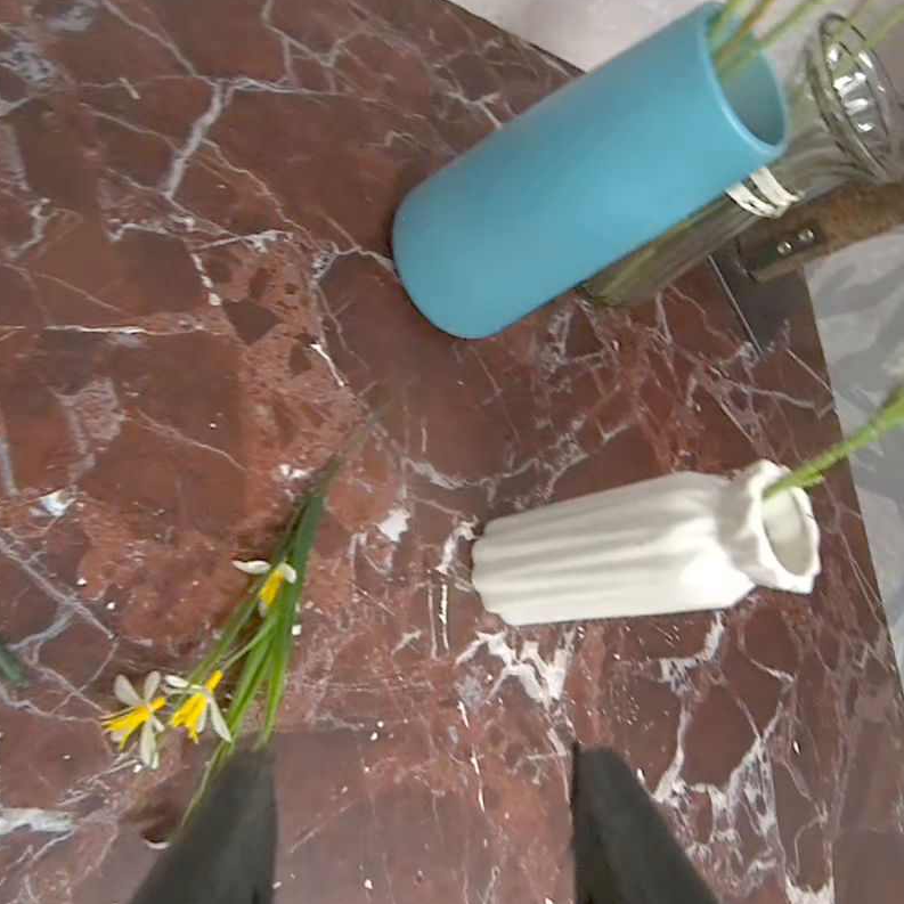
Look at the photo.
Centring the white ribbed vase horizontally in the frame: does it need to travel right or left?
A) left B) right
A)

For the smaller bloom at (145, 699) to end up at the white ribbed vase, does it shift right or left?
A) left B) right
B)

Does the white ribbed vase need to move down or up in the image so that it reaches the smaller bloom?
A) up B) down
B)

